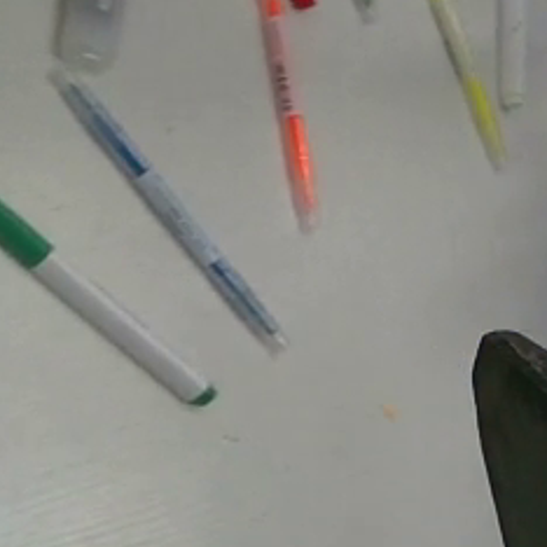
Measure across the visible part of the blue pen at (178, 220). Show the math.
Real span ≈ 15.5 cm
Opposite edges: (58, 71), (281, 348)
Span in the image = √((281 - 58)² + (348 - 71)²) = 356 px
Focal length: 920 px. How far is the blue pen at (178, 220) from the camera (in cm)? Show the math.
Depth = focal length · real span / span in the image = 920 · 15.5 / 356 = 40.1 cm
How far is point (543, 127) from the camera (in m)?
0.549
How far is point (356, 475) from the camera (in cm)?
43.1
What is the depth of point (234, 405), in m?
0.399
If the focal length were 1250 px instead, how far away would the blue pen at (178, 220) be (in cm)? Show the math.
Depth = focal length · real span / span in the image = 1250 · 15.5 / 356 = 54.4 cm
